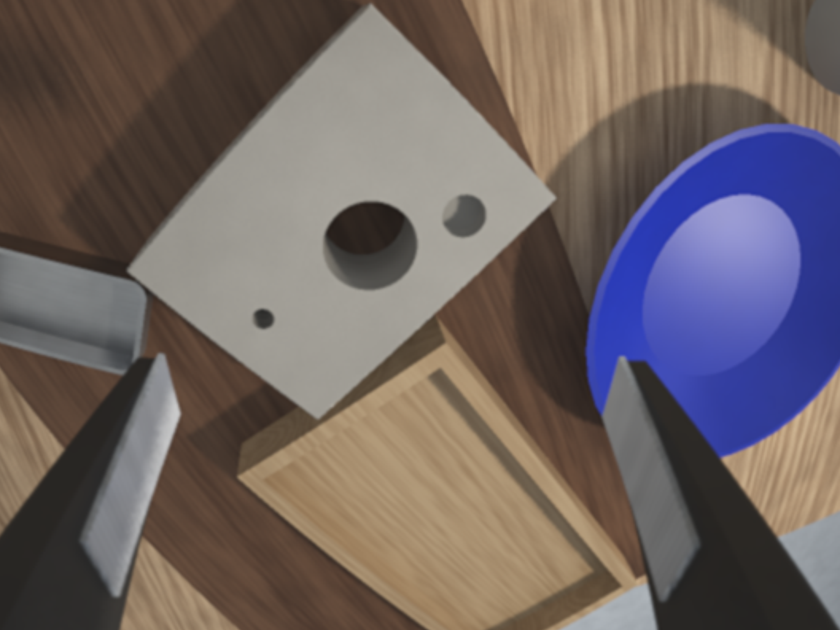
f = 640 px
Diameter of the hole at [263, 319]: 0.3 inches
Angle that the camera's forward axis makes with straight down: 28°
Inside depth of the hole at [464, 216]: 0.3 inches
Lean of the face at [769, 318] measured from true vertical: 90°
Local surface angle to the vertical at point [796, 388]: 53°
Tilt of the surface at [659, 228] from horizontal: 34°
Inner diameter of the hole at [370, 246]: 1.1 inches
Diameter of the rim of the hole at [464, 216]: 0.5 inches
